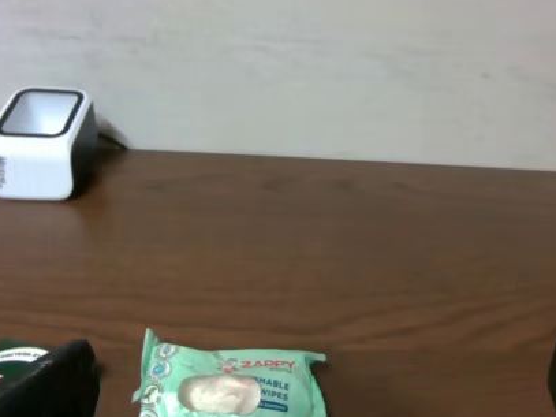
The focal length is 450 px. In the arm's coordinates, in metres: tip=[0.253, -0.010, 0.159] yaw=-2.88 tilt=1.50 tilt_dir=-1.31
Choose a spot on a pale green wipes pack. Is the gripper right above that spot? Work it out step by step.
Pale green wipes pack: at (234, 412)
Spot straight below the gripper: below the picture
Error right in the picture ≈ -0.035 m
Error up in the picture ≈ 0.088 m
Picture right, in the arm's axes = (cos(yaw), sin(yaw)) = (cos(-2.88), sin(-2.88)) = (-0.966, -0.259)
Picture up, in the arm's axes = (-sin(yaw), cos(yaw)) = (0.259, -0.966)
Move = error right × picture right + error up × picture up = -0.035 × (-0.966, -0.259) + 0.088 × (0.259, -0.966) = (0.057, -0.076) m
Target = tip + move = (0.253, -0.010) + (0.057, -0.076) = (0.310, -0.086) m
Distance to move = √(0.057² + (-0.076)²) = 0.095 m
Lined up (within 0.02 m)? 0.095 ≥ 0.02, so no
